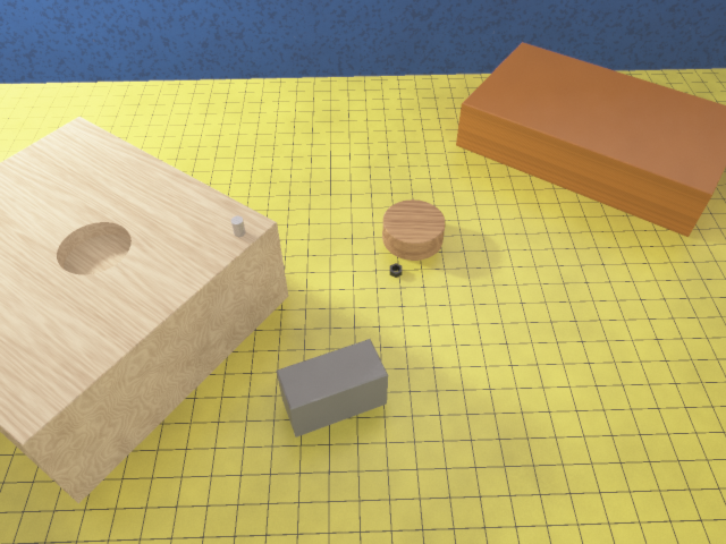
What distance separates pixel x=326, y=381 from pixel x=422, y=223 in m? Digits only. 0.17
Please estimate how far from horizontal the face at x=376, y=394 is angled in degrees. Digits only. 90
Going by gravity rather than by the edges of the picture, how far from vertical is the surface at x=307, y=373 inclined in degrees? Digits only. 90
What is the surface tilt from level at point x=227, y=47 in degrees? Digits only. 90
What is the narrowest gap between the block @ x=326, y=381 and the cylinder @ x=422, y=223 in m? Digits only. 0.10
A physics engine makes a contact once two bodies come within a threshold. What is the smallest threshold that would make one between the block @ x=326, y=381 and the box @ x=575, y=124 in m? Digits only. 0.25
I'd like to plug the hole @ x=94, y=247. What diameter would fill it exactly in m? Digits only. 0.05
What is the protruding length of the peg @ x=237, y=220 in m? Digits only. 0.01
